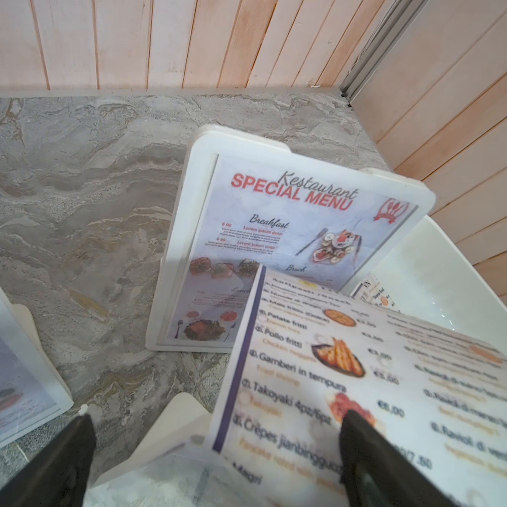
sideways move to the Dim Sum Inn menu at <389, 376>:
8.0 centimetres right.
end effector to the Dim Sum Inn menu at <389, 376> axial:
3.2 centimetres.
